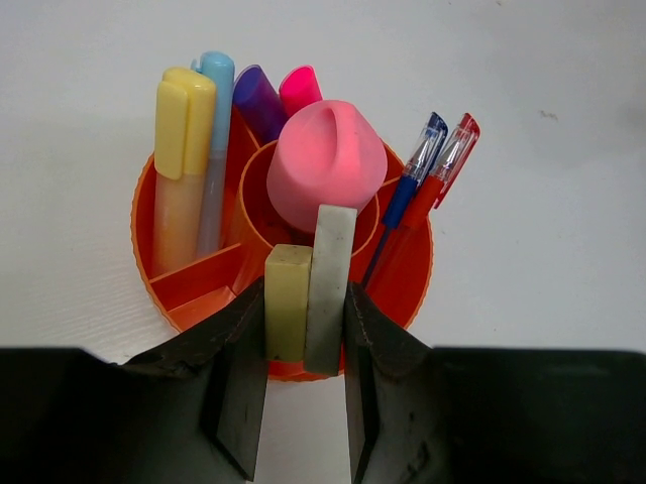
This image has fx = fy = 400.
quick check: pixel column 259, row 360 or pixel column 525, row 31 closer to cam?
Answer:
Pixel column 259, row 360 is closer to the camera.
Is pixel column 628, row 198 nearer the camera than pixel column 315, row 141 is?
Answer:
No
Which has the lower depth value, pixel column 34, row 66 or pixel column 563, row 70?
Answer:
Looks like pixel column 34, row 66.
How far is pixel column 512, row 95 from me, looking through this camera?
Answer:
That's 43.4 centimetres.
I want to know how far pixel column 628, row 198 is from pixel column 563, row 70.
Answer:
Estimated: 17.6 centimetres.
